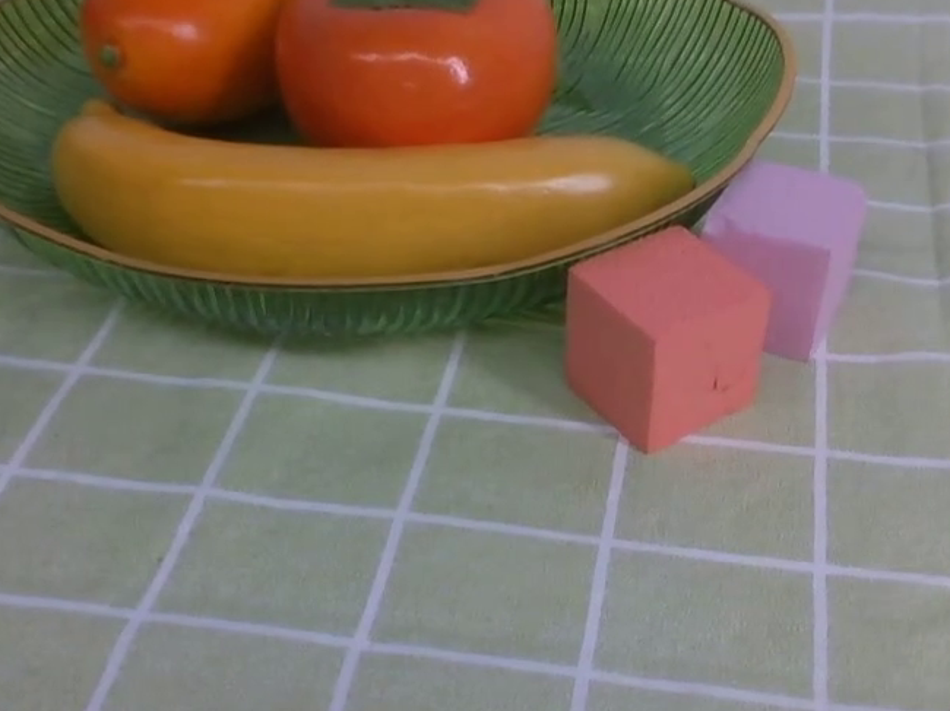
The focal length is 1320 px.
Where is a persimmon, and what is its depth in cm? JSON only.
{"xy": [418, 24], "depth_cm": 33.3}
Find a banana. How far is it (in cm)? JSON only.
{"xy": [211, 206], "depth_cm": 33.1}
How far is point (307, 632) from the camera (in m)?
0.283
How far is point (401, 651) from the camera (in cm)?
27.9
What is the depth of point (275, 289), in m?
0.320
